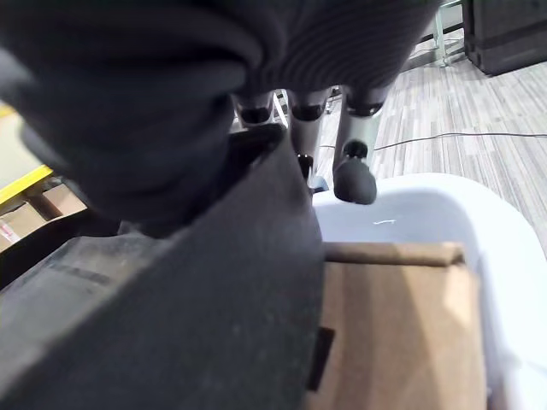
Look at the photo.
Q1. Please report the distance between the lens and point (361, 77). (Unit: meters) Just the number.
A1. 0.082

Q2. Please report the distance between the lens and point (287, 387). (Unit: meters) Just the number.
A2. 0.081

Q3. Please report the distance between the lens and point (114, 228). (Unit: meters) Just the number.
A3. 0.177

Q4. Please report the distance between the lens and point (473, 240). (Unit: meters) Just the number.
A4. 0.160

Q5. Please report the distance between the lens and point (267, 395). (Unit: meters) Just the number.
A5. 0.073

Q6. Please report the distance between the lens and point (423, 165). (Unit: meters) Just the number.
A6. 0.975

